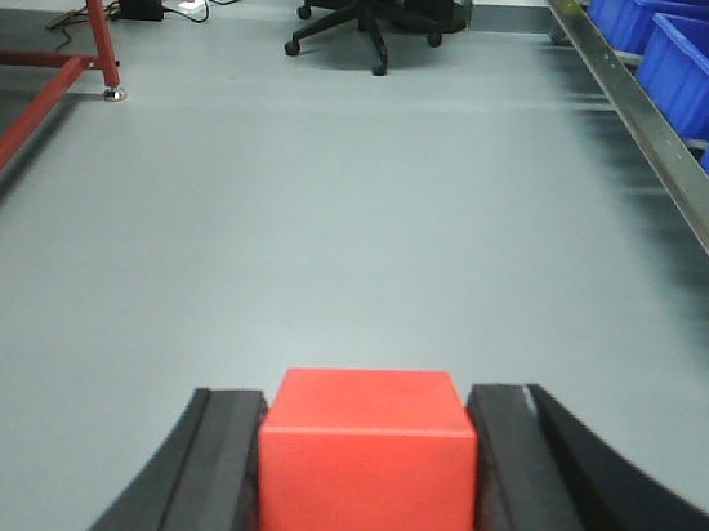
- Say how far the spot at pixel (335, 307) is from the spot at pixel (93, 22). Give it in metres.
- 1.419 metres.
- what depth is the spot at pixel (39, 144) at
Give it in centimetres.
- 209.9 centimetres.
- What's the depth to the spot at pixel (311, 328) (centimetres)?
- 146.5 centimetres.
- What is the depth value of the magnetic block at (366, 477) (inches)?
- 4.0 inches.
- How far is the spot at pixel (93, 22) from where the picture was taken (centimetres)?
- 219.4 centimetres.
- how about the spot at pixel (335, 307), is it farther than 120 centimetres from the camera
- Yep.
